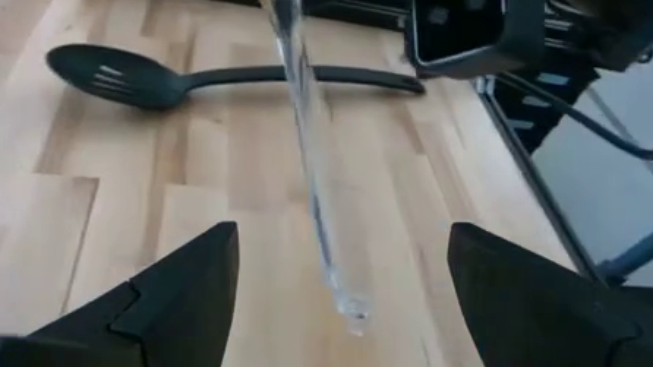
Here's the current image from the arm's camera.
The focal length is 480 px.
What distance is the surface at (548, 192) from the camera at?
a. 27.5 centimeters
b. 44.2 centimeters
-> b.
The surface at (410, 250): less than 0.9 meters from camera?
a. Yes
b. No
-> a.
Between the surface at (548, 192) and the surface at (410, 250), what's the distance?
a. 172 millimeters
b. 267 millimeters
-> a.
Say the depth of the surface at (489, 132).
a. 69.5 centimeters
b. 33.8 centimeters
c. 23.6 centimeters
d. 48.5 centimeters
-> d.
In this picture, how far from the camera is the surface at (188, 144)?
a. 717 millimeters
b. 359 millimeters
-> b.
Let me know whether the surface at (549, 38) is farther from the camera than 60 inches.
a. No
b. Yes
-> a.
